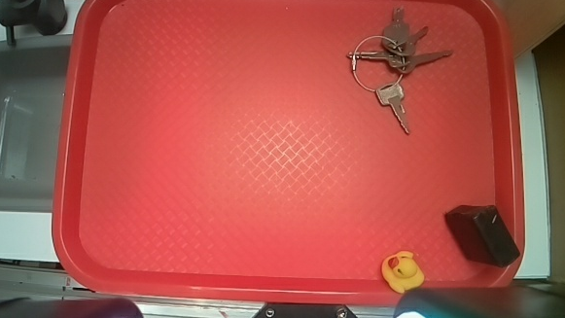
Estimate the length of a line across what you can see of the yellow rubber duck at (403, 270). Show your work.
Physical size ≈ 2.9 cm
Edge pixels: (385, 280), (416, 264)
Apparent size = √((416 - 385)² + (280 - 264)²) = 35 px
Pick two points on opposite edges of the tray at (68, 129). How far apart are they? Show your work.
Physical size ≈ 41.5 cm
Edge pixels: (61, 130), (519, 142)
Apparent size = √((519 - 61)² + (142 - 130)²) = 458 px
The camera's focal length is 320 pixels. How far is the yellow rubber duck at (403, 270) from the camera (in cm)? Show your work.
Depth = focal length · physical size / apparent size = 320 · 2.9 / 35 = 26.5 cm
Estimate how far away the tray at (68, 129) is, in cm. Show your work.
Depth = focal length · physical size / apparent size = 320 · 41.5 / 458 = 29.0 cm
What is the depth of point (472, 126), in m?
0.289
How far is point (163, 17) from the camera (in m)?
0.304
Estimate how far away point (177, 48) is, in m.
0.301
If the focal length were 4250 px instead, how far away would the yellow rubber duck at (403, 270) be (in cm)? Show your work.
Depth = focal length · physical size / apparent size = 4250 · 2.9 / 35 = 352.1 cm
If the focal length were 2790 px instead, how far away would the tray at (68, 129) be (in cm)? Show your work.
Depth = focal length · physical size / apparent size = 2790 · 41.5 / 458 = 252.8 cm
